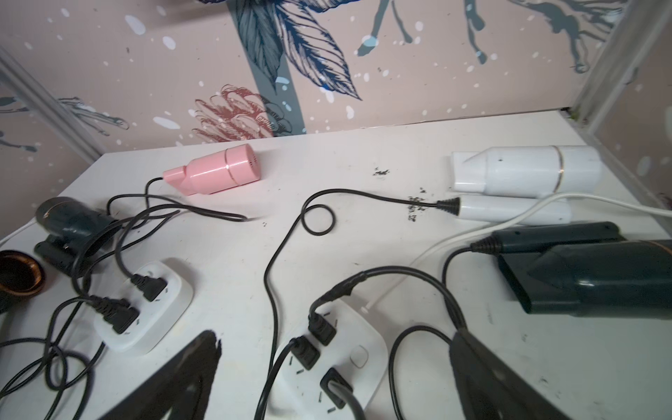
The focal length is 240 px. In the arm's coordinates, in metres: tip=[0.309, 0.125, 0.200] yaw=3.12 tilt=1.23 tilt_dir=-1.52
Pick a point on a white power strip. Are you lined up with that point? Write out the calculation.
White power strip: at (159, 312)
Where the gripper would land, going straight down: (370, 404)
Error right in the image ≈ -0.253 m
Error up in the image ≈ 0.084 m
Image right, in the arm's axes = (cos(yaw), sin(yaw)) = (cos(3.12), sin(3.12)) = (-1.000, 0.022)
Image up, in the arm's axes = (-sin(yaw), cos(yaw)) = (-0.022, -1.000)
Move = error right * image right + error up * image up = -0.253 * (-1.000, 0.022) + 0.084 * (-0.022, -1.000) = (0.251, -0.090) m
Target = tip + move = (0.309, 0.125) + (0.251, -0.090) = (0.560, 0.035) m
Distance to move = sqrt(0.251^2 + (-0.090)^2) = 0.267 m
Lined up (within 0.02 m)? 0.267 >= 0.02, so no
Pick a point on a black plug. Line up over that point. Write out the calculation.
Black plug: at (150, 285)
Where the gripper would land, going straight down: (370, 404)
Error right in the image ≈ -0.266 m
Error up in the image ≈ 0.109 m
Image right, in the arm's axes = (cos(yaw), sin(yaw)) = (cos(3.12), sin(3.12)) = (-1.000, 0.022)
Image up, in the arm's axes = (-sin(yaw), cos(yaw)) = (-0.022, -1.000)
Move = error right * image right + error up * image up = -0.266 * (-1.000, 0.022) + 0.109 * (-0.022, -1.000) = (0.264, -0.115) m
Target = tip + move = (0.309, 0.125) + (0.264, -0.115) = (0.573, 0.010) m
Distance to move = sqrt(0.264^2 + (-0.115)^2) = 0.288 m
Lined up already (within 0.02 m)? 0.288 >= 0.02, so no
